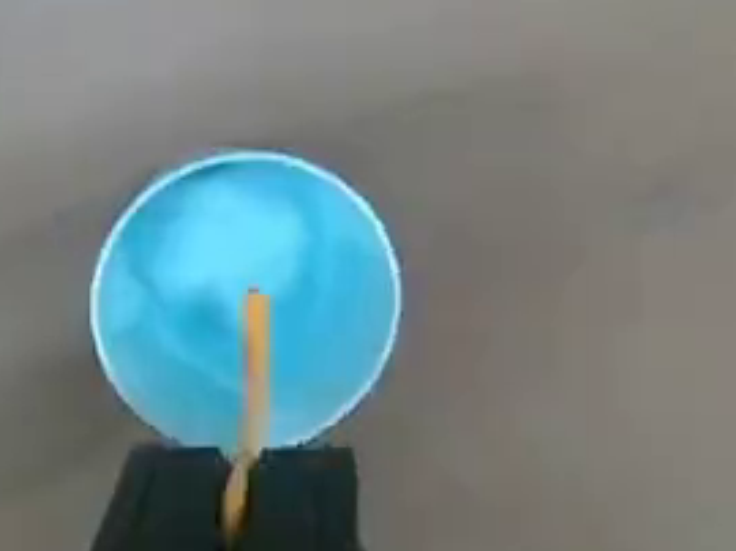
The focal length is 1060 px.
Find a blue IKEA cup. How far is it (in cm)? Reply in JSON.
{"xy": [238, 219], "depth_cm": 32.3}
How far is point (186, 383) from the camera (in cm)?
29.1
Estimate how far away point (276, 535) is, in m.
0.121
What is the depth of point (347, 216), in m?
0.289
